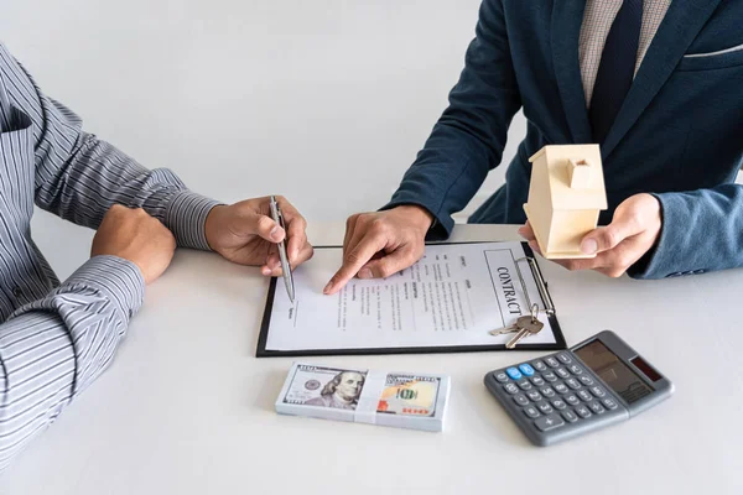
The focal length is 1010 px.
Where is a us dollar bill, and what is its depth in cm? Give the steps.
Location: (365, 396)
Edges: (281, 389), (446, 402)
Apparent span = √((446 − 281)² + (402 − 389)²) = 166 px
Real span ≈ 15.2 cm
Distance from the camera = focal length × real span / apparent span = 1010 × 15.2 / 166 = 92.5 cm
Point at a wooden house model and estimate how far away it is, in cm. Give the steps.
Location: (565, 198)
Edges: (557, 258), (572, 145)
Apparent span = √((572 − 557)² + (258 − 145)²) = 114 px
Real span ≈ 10.7 cm
Distance from the camera = focal length × real span / apparent span = 1010 × 10.7 / 114 = 94.8 cm
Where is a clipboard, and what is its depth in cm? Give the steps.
Location: (377, 350)
Edges: (258, 340), (552, 306)
Apparent span = √((552 − 258)² + (340 − 306)²) = 296 px
Real span ≈ 31.7 cm
Distance from the camera = focal length × real span / apparent span = 1010 × 31.7 / 296 = 108.2 cm
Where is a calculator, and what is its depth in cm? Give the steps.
Location: (577, 390)
Edges: (500, 402), (669, 380)
Apparent span = √((669 − 500)² + (402 − 380)²) = 170 px
Real span ≈ 15.6 cm
Distance from the camera = focal length × real span / apparent span = 1010 × 15.6 / 170 = 92.7 cm
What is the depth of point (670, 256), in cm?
104.0
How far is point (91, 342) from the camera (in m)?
0.978
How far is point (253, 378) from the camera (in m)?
0.972
